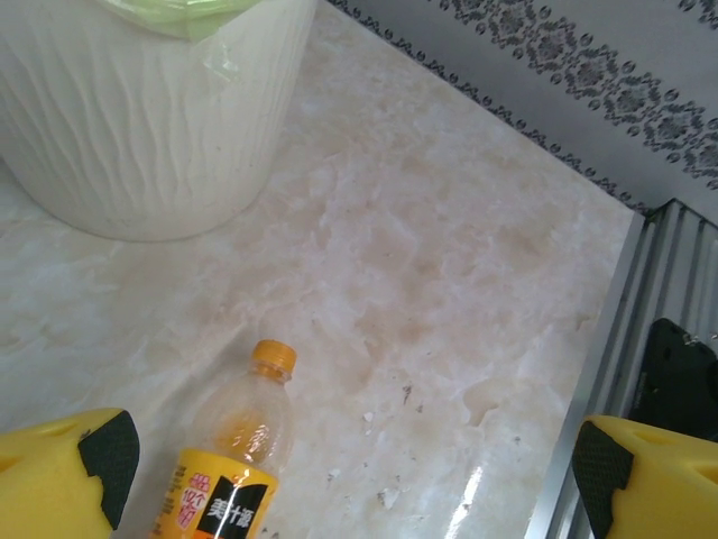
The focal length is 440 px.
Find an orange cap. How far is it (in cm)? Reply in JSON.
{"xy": [270, 353], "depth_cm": 29.4}
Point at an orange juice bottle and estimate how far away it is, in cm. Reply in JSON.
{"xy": [222, 485], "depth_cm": 23.4}
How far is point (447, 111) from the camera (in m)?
0.544
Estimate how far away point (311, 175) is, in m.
0.436
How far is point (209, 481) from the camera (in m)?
0.234
